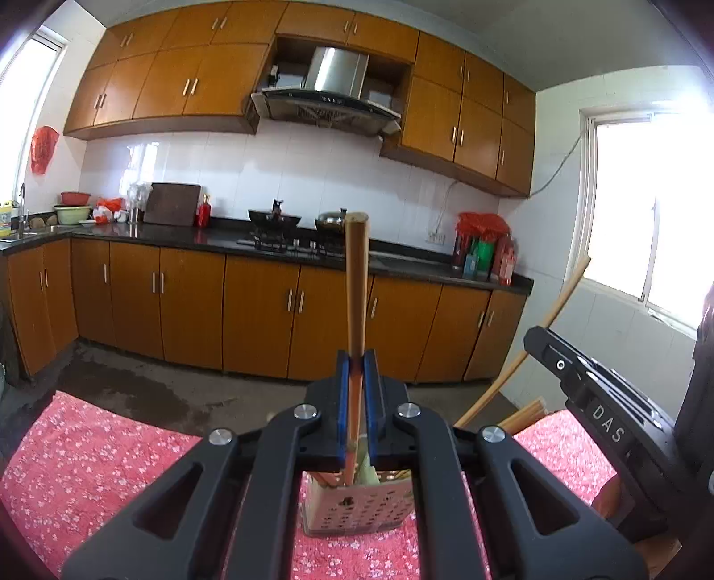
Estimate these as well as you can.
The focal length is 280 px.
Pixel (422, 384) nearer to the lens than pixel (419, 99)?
nope
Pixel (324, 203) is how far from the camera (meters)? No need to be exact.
1.8 m
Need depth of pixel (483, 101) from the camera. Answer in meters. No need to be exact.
1.4 m
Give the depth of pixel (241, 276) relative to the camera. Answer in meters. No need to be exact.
1.3 m
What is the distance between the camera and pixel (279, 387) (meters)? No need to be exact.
1.5 m
